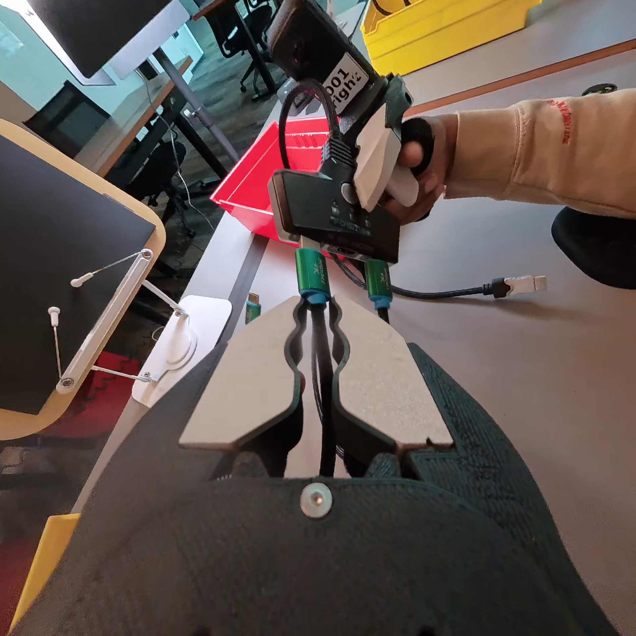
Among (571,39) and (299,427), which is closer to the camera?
(299,427)

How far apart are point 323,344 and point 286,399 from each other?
2.14 inches

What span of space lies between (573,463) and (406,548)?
0.939 ft

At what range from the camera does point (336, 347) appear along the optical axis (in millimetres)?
104

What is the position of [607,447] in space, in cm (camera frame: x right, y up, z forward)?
(24.2, -10.8, 22.3)

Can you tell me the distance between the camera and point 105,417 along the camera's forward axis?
1437mm

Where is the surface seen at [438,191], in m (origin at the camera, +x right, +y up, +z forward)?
(0.113, 0.118, 0.249)

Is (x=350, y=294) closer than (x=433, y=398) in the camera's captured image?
No

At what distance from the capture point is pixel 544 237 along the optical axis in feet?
1.04

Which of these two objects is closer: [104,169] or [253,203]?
[253,203]

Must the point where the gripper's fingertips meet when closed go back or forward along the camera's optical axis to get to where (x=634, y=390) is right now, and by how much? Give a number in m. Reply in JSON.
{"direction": "forward", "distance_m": 0.086}

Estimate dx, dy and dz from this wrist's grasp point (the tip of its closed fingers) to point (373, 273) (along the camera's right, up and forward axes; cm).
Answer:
(3.6, 1.9, 2.7)

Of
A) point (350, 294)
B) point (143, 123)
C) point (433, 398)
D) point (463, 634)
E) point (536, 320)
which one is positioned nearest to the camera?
point (463, 634)

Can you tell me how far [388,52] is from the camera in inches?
21.35

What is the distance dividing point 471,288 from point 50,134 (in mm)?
2689

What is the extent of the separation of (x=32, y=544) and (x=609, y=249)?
8.185 feet

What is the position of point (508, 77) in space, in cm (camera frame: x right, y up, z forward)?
(31.5, 39.8, 44.1)

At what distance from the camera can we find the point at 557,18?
1.484 ft

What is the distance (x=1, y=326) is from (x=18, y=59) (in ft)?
16.69

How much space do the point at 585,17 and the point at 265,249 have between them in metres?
0.65

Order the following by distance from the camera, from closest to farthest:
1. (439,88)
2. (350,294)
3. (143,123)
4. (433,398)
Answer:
(433,398) → (350,294) → (439,88) → (143,123)

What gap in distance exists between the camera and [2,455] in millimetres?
1542

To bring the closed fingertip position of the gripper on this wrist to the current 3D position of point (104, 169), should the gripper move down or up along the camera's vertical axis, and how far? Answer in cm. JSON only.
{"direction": "up", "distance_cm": 73.5}

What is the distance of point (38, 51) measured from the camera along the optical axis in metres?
3.19

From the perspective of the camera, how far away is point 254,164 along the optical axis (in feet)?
1.79

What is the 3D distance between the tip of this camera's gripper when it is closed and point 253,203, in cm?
51.2

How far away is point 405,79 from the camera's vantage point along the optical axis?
0.58 meters
